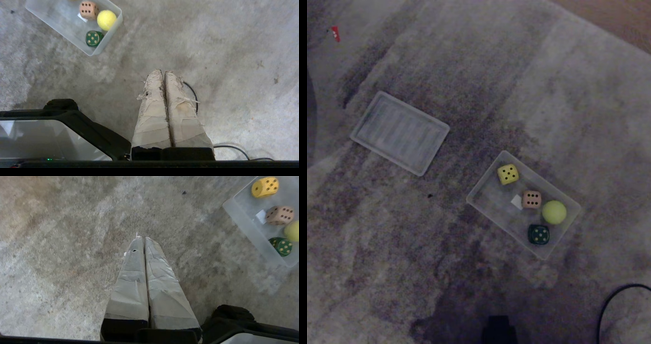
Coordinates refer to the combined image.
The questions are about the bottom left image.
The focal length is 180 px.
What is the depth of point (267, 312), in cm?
59.3
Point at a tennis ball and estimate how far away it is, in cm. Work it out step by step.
Location: (294, 230)
Opposite edges: (293, 221), (293, 241)
Apparent size = 241 - 221 = 20 px
Physical size ~ 6.2 cm
Depth = focal length * physical size / apparent size = 180 * 6.2 / 20 = 55.8 cm
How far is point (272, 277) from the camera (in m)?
0.593
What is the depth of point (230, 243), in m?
0.587
